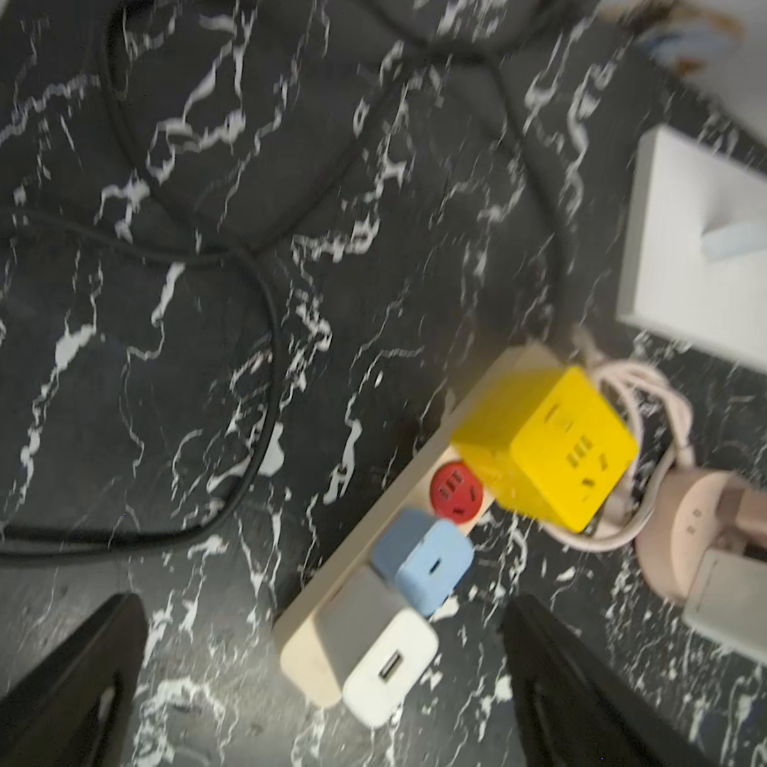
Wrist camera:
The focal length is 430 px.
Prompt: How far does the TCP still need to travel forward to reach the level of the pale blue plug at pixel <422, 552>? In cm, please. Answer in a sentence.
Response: For the fingertips to be even with the pale blue plug at pixel <422, 552>, the arm must advance 9.0 centimeters.

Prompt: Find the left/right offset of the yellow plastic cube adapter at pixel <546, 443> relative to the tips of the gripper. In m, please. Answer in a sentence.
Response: The TCP must translate sideways to align with the yellow plastic cube adapter at pixel <546, 443>, by 0.108 meters right.

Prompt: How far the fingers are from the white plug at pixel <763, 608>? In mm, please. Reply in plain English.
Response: Straight-line range from the fingertips to the white plug at pixel <763, 608>: 327 millimeters.

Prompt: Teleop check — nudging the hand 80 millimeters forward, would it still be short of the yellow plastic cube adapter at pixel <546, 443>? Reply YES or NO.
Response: YES

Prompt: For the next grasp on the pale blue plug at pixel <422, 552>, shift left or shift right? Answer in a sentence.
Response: To reach the pale blue plug at pixel <422, 552>, the hand has to go right.

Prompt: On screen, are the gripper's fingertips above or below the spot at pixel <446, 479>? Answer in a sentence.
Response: The gripper's fingertips appear below the spot at pixel <446, 479> in the shot.

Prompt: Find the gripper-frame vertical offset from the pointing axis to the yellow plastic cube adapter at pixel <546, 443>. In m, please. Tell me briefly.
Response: It's 0.034 meters down.

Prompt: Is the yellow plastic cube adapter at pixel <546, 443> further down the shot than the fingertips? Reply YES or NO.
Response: NO.

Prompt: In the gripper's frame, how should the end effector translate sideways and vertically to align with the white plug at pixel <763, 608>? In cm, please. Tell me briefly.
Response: Move 26.8 centimeters right and 15.0 centimeters down.

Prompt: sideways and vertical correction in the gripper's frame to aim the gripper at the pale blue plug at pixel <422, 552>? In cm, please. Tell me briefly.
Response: Go 4.8 centimeters right and 8.1 centimeters down.

